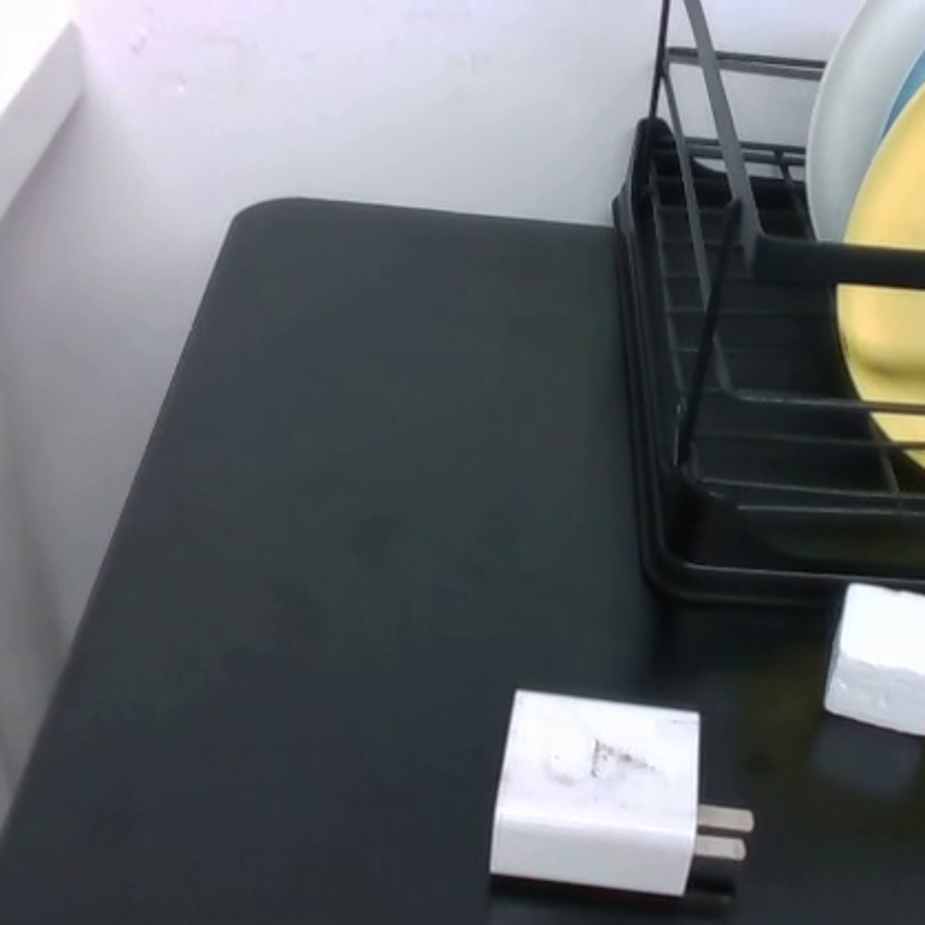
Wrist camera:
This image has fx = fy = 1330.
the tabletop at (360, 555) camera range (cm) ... 46.4
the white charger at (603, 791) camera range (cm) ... 36.0
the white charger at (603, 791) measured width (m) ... 0.072
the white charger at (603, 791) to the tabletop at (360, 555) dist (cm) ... 15.0
